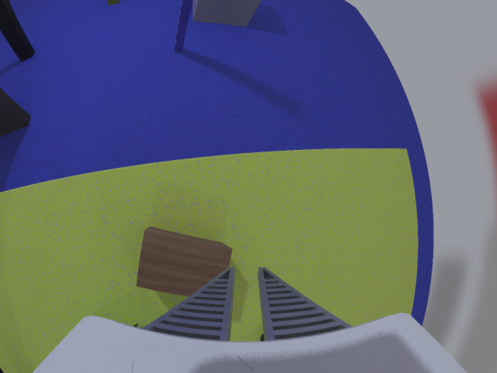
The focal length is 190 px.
From the tips of the fingers, how far forward along the approach axis is the block at column 179, row 262 in mm?
Answer: 43 mm.
aligned with the surface at column 200, row 192 within 40 mm?
Answer: No.
Teleop check — nudging the hand 200 mm forward, would it still be short of the surface at column 200, row 192?
Answer: No.
Find the offset of the surface at column 352, row 274 from the fingertip point, expressed in the gripper frame. Measure in mm.
Answer: Right by 180 mm, down by 119 mm, forward by 158 mm.
I need to point straight at the surface at column 341, row 291. How much left/right, how much up/down in mm?
Answer: Right by 156 mm, down by 139 mm.
How far forward along the gripper's axis does the surface at column 341, row 291 sit relative to the gripper's fingertips in mm?
Answer: 143 mm.
